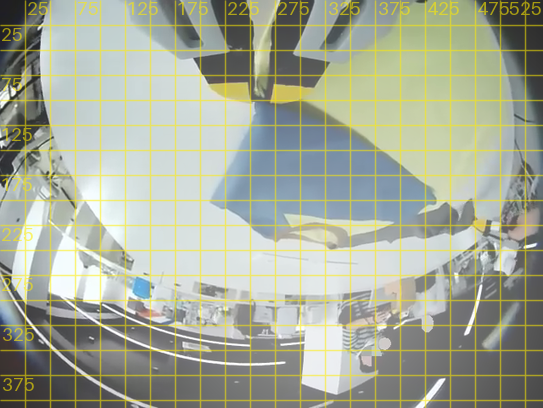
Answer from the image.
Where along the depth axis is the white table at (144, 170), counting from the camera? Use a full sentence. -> Along the camera's viewing axis, the white table at (144, 170) is 186 mm out.
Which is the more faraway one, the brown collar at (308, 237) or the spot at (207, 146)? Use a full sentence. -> Of the brown collar at (308, 237) and the spot at (207, 146), the more remote from the camera is the brown collar at (308, 237).
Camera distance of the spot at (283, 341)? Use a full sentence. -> Looking through the camera, the spot at (283, 341) is about 3965 mm away.
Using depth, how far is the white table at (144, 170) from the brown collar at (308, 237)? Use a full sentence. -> A straight line from the white table at (144, 170) to the brown collar at (308, 237) would be 260 mm long.
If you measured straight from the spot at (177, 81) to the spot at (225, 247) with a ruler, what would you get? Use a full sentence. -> The direct distance between the spot at (177, 81) and the spot at (225, 247) works out to 307 mm.
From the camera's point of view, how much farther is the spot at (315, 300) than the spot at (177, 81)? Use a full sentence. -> The spot at (315, 300) is more remote from the camera than the spot at (177, 81) by 2210 mm.
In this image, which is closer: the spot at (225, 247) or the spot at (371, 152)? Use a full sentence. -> Out of the spot at (225, 247) and the spot at (371, 152), closest to the camera is the spot at (371, 152).
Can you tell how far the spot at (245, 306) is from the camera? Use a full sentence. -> The picture puts the spot at (245, 306) at a depth of 1837 mm.
